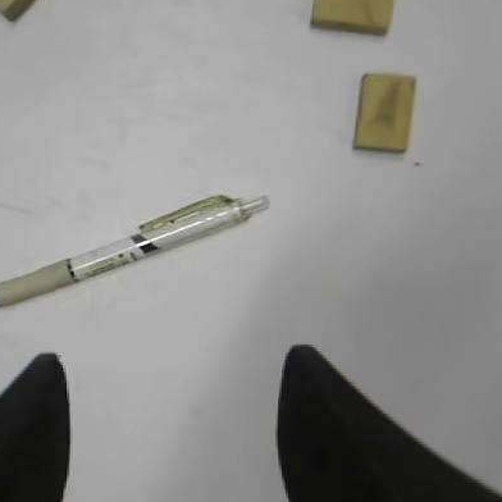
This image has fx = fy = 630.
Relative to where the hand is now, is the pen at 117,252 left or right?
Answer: left
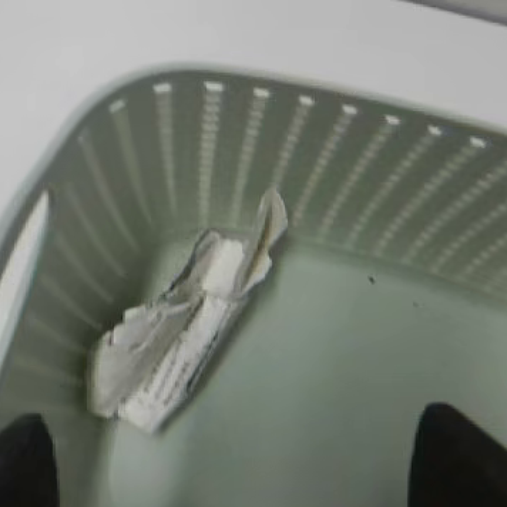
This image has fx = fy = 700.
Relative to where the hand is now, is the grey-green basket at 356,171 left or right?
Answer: right
